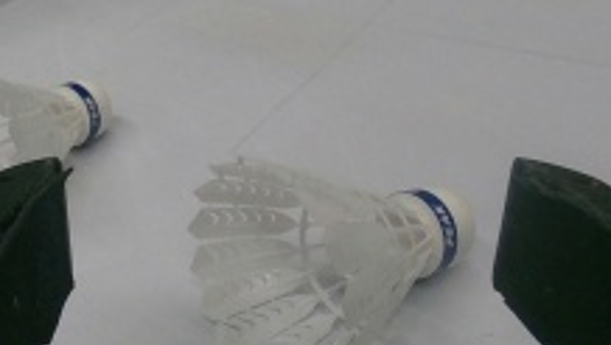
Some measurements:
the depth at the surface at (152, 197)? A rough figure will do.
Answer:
Depth: 22 cm.
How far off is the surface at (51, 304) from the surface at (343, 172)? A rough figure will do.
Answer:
About 16 cm apart.
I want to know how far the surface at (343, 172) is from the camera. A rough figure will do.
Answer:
About 23 cm from the camera.
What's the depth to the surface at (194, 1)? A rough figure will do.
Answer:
37 cm or so.
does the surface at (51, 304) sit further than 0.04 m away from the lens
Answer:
Yes
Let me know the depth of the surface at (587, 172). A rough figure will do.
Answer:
I'd estimate 24 cm.
